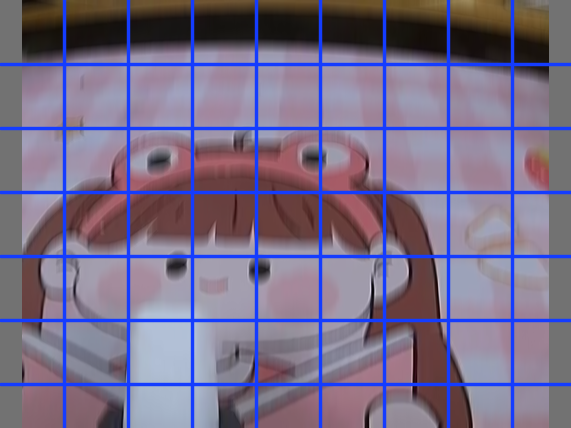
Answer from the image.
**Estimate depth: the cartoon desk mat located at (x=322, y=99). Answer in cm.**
35 centimetres

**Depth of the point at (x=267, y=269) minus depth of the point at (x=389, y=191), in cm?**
-4 centimetres

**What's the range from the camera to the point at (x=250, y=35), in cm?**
44 centimetres

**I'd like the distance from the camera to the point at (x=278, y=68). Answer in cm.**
38 centimetres

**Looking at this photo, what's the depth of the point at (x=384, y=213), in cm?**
26 centimetres

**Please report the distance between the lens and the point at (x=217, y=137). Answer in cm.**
31 centimetres

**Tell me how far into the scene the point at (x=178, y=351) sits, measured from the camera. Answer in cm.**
13 centimetres

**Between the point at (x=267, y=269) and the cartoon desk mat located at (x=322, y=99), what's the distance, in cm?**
16 centimetres

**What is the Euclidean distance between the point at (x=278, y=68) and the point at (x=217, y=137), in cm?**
10 centimetres

